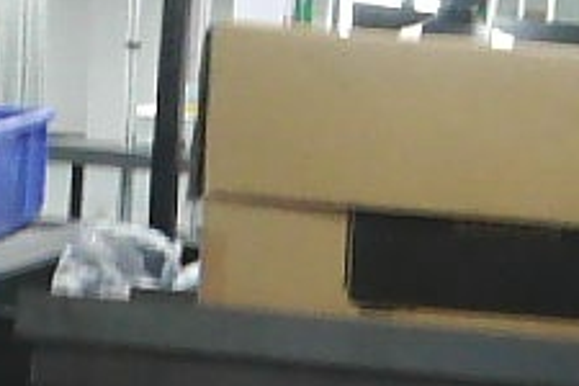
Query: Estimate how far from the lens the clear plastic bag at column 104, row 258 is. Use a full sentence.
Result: The camera is separated from the clear plastic bag at column 104, row 258 by 153.0 centimeters.
